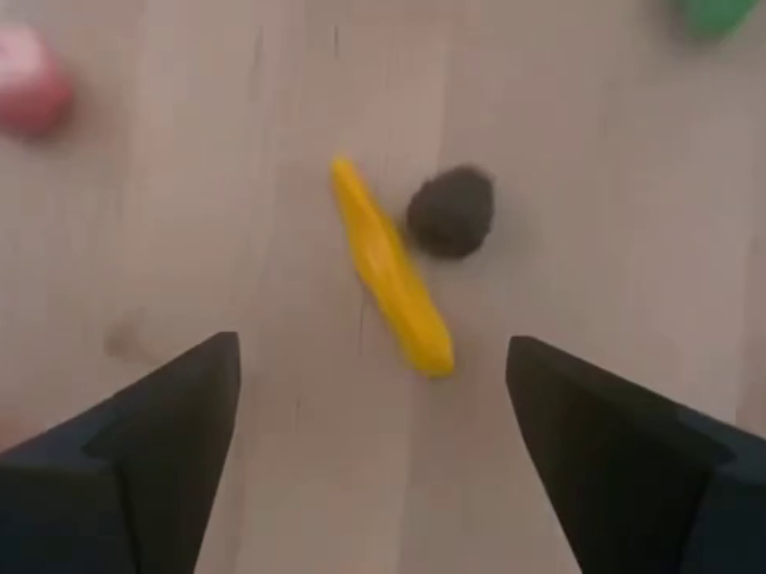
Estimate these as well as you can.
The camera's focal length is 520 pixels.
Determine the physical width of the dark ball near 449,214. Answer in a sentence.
The estimated width of the dark ball near 449,214 is 2.3 cm.

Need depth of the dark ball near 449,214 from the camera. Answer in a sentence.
The depth of the dark ball near 449,214 is 13.6 cm.

